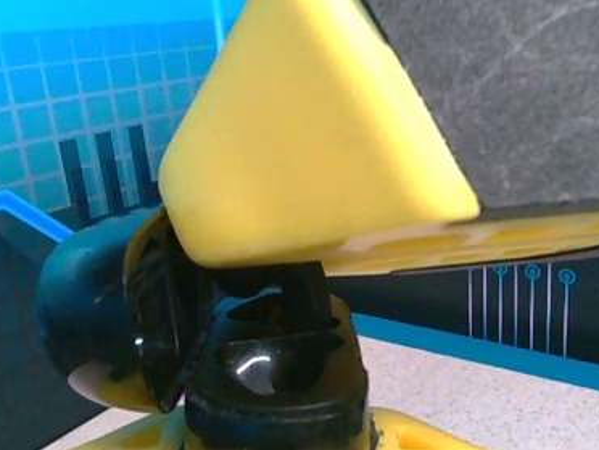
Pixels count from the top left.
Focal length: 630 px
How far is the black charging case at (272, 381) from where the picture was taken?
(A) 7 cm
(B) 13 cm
A
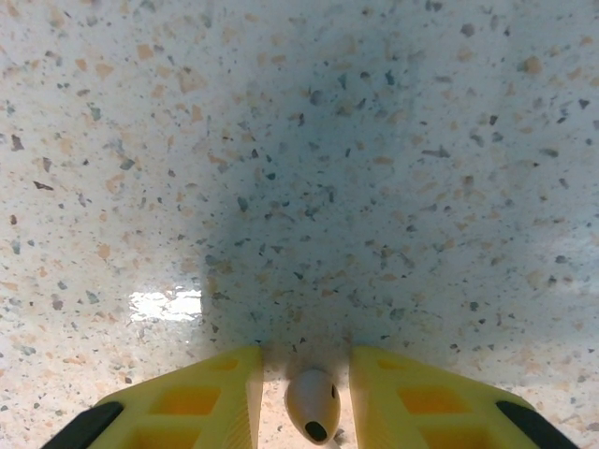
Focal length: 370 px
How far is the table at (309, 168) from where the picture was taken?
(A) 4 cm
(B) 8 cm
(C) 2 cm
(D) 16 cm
B
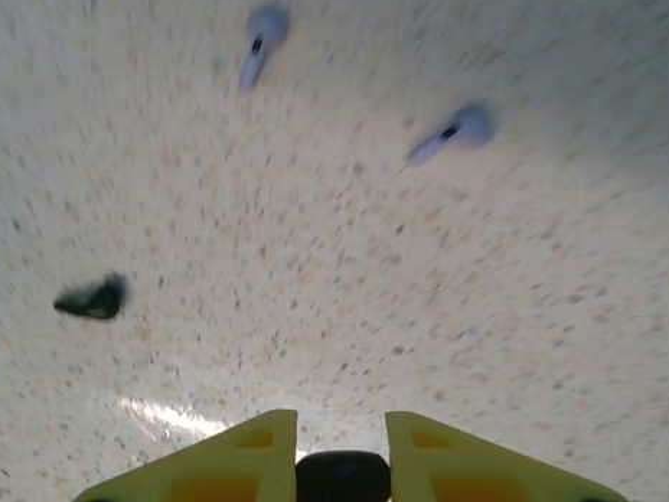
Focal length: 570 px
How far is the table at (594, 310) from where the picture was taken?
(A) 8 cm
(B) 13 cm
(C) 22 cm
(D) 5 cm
C
